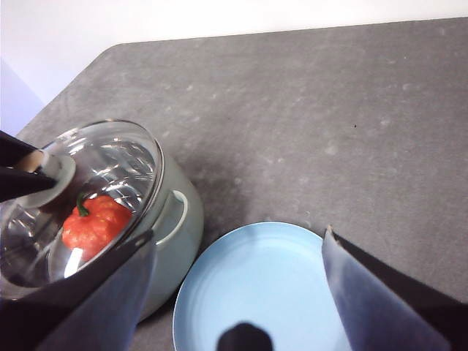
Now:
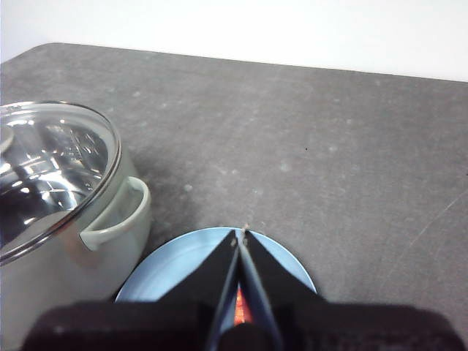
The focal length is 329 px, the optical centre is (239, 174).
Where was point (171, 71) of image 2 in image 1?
[219, 56]
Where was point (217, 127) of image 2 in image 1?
[264, 113]
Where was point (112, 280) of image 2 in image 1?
[173, 276]
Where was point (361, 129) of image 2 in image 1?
[419, 94]
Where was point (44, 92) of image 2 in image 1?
[114, 98]
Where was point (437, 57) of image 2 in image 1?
out of view
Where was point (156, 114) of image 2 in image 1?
[207, 107]
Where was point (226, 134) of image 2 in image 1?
[272, 120]
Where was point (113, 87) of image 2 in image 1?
[169, 83]
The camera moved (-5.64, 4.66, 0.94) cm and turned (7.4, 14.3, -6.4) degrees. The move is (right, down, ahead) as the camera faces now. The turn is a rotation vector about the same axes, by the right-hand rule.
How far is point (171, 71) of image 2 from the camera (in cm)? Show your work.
In image 1: (219, 56)
Lens distortion: small
Without the rotation = (219, 56) rotated by (-7.4, -14.3, 6.4) degrees = (147, 92)
Parallax in x = 147 - 171 = -24 px
Pixels from centre = 147 - 239 = -92 px
Depth = (focal length · move right - pixels from centre · move ahead) / parallax = (329 · (-5.64) - (-92) · 0.94) / (-24) = (-1855.56 - (-86.48)) / (-24) = -1769.08 / (-24) = 73.7 cm
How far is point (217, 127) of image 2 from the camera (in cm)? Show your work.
In image 1: (264, 113)
Lens distortion: small
Without the rotation = (264, 113) rotated by (-7.4, -14.3, 6.4) degrees = (186, 154)
Parallax in x = 186 - 217 = -31 px
Pixels from centre = 186 - 239 = -53 px
Depth = (focal length · move right - pixels from centre · move ahead) / parallax = (329 · (-5.64) - (-53) · 0.94) / (-31) = (-1855.56 - (-49.82)) / (-31) = -1805.74 / (-31) = 58.2 cm
